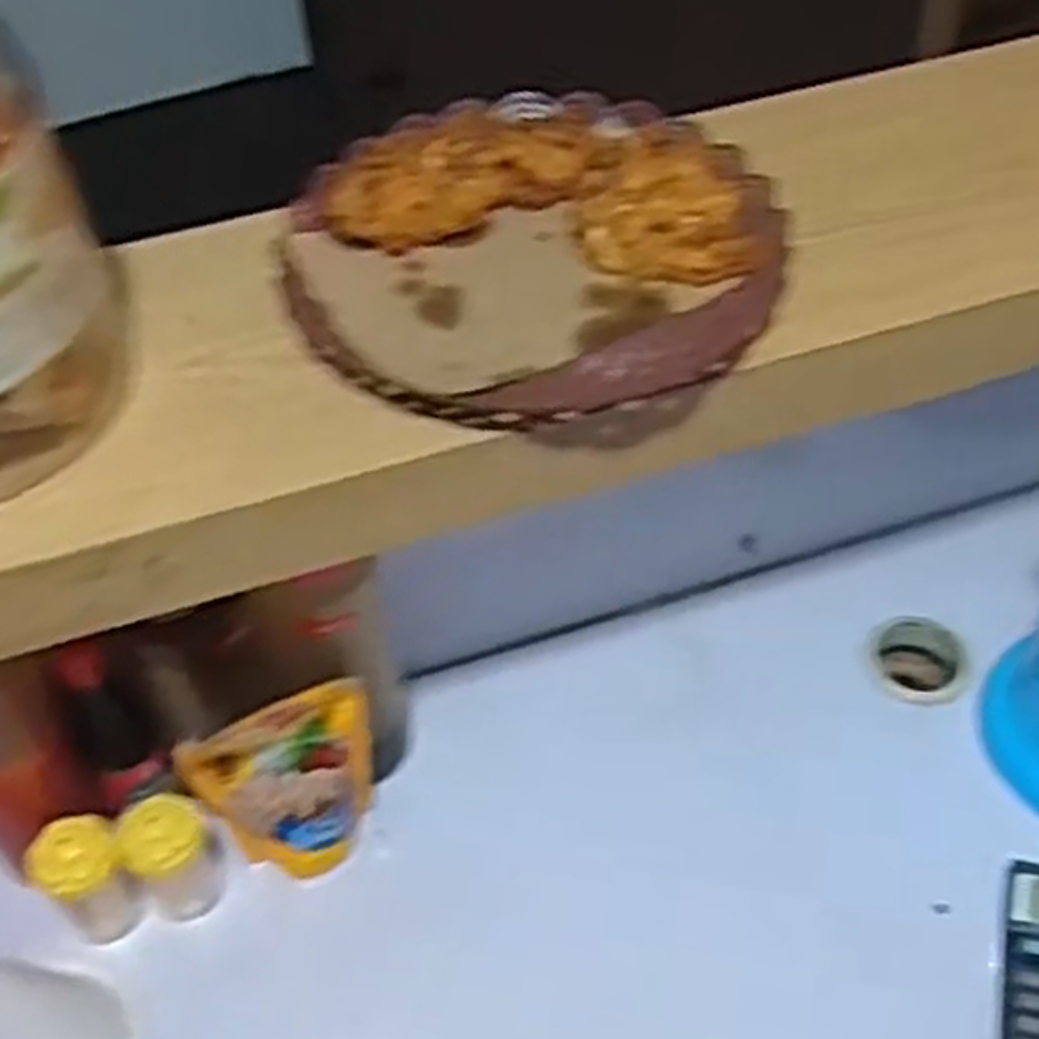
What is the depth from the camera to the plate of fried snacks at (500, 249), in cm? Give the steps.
Edge pixels: (277, 268), (787, 268)
Actual size across the line of sight: about 24.3 cm
Size in pixels = 787 - 277 = 510 px
Focal length: about 1290 px
Depth = focal length * actual size / size in pixels = 1290 * 24.3 / 510 = 61.5 cm
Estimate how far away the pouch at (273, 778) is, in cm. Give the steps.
Edge pixels: (179, 775), (366, 694)
Actual size across the line of sight: about 11.2 cm
Size in pixels = sqrt((366 - 179)^2 + (775 - 694)^2) = 204 px
Depth = focal length * actual size / size in pixels = 1290 * 11.2 / 204 = 70.8 cm
